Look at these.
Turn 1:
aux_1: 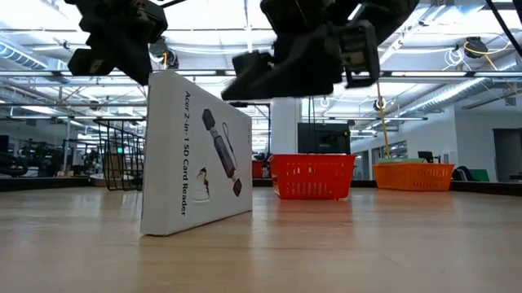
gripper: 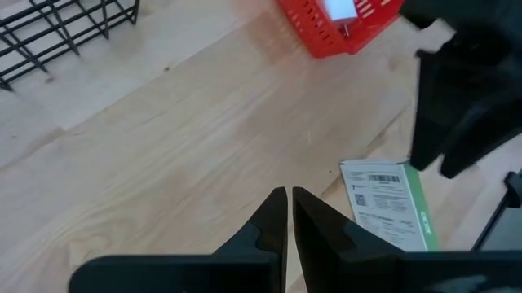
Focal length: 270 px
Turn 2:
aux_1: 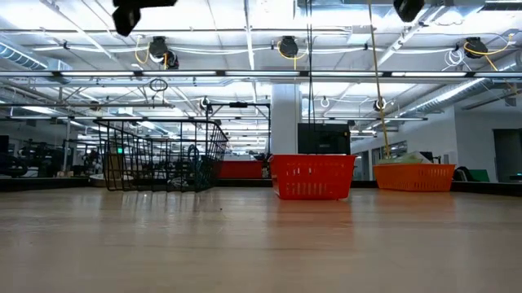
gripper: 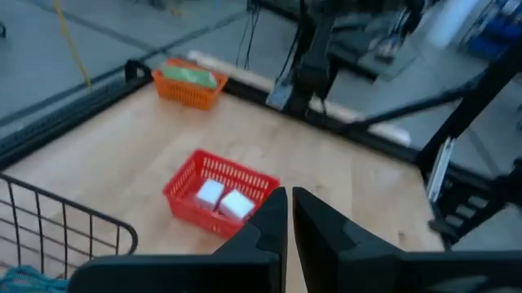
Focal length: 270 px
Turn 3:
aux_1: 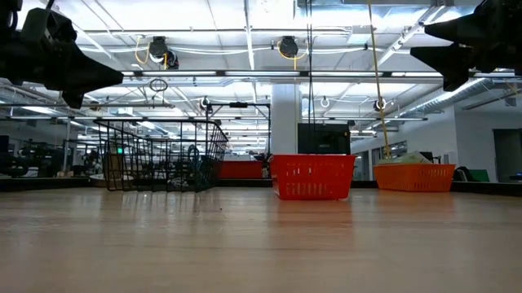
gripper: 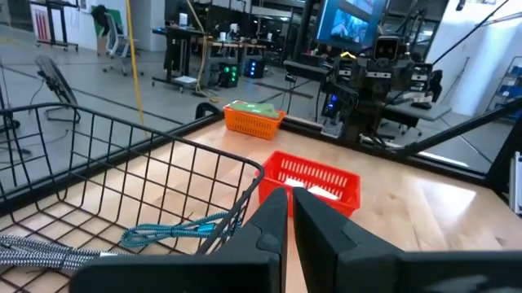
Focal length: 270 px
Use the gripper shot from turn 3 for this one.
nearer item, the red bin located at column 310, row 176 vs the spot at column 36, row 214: the spot at column 36, row 214
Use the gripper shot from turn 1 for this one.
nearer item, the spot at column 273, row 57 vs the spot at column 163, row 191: the spot at column 163, row 191
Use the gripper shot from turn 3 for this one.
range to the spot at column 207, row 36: 4.05 metres
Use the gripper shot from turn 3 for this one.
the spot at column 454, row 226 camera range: 0.46 metres
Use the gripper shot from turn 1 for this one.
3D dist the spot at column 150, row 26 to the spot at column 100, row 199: 0.15 metres
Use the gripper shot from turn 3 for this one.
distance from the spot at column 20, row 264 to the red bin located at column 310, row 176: 0.38 metres
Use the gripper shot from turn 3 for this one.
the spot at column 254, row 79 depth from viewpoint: 5.34 metres
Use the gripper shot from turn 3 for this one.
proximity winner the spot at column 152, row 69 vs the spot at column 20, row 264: the spot at column 20, row 264
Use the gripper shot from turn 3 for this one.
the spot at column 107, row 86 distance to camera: 3.65 metres
